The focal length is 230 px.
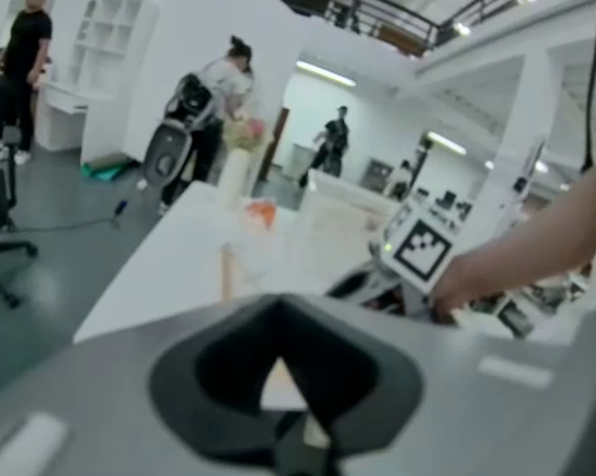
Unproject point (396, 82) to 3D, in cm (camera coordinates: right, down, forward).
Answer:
(175.2, -255.6, 313.4)

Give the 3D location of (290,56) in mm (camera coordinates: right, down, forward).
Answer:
(-42, -1707, 1710)

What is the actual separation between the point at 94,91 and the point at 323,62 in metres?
4.001

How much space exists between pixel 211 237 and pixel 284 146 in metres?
4.305

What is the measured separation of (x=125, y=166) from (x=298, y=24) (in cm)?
242.0

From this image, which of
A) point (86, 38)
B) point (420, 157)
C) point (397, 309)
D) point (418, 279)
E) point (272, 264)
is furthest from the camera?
point (420, 157)

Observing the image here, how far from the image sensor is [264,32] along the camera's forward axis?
1.566 meters

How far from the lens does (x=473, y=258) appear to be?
0.254 meters

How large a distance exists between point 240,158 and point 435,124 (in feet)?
17.423

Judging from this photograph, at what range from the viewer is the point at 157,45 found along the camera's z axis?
156.1 centimetres

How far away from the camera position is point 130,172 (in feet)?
6.688

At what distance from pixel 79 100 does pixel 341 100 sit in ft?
14.240

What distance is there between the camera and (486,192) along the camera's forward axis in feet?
4.616

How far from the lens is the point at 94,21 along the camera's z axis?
117.0 centimetres

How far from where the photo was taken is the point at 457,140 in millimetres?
4400

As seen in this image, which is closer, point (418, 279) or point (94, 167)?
point (418, 279)

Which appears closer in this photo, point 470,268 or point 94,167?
point 470,268

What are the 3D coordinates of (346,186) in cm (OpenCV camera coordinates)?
(16.5, -17.1, 74.8)

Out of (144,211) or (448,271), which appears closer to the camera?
(448,271)

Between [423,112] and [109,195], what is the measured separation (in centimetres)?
559.2

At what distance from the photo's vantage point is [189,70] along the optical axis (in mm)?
1711

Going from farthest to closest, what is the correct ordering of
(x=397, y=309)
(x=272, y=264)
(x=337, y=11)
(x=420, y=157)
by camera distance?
(x=420, y=157) > (x=337, y=11) > (x=272, y=264) > (x=397, y=309)

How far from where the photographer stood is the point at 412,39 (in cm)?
260.4
